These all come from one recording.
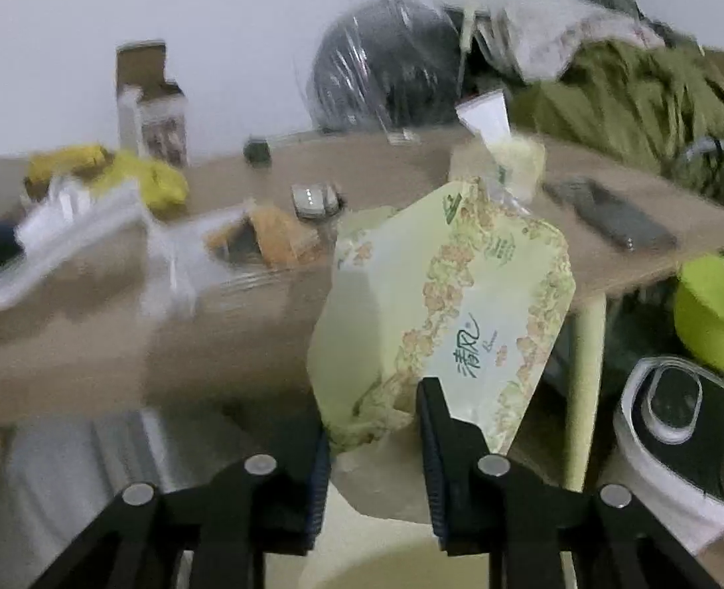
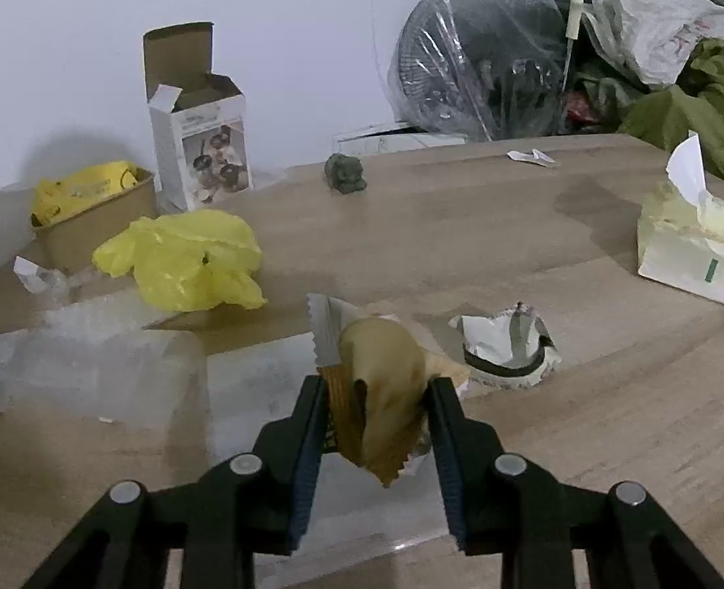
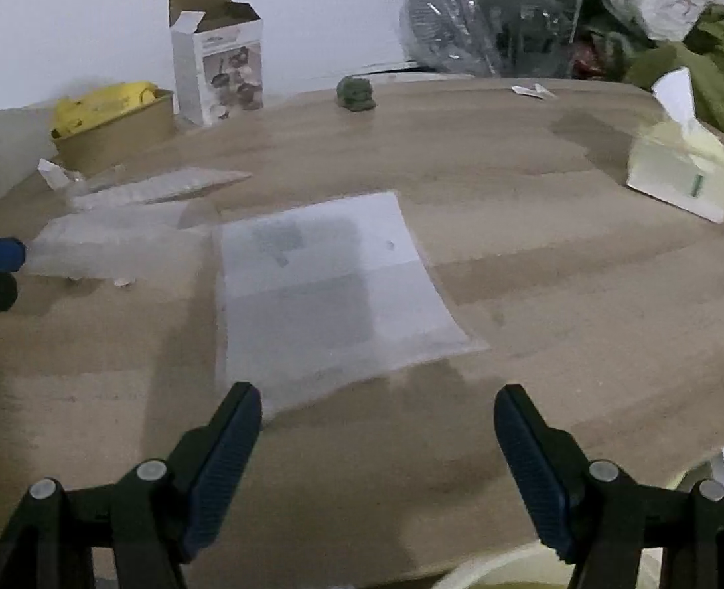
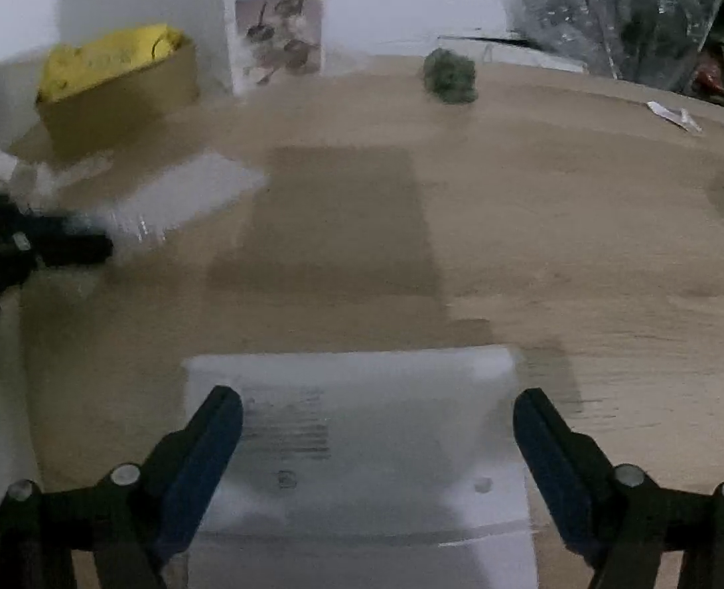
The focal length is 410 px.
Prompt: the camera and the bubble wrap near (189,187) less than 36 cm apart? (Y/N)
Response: Y

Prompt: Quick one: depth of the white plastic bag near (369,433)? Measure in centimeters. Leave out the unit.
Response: 12.8

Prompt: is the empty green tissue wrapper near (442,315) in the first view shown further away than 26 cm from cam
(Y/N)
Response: N

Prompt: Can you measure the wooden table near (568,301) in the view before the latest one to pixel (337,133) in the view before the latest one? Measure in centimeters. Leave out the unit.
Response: 29.0

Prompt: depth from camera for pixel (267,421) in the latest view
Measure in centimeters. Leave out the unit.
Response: 13.1

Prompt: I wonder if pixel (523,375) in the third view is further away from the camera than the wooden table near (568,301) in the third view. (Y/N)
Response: N

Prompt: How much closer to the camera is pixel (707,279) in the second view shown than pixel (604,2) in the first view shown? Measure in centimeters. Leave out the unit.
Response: 75.6

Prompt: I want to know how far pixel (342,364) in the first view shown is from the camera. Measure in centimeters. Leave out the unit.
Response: 11.3

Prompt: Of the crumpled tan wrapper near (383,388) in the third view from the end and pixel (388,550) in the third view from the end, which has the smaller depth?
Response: crumpled tan wrapper near (383,388) in the third view from the end

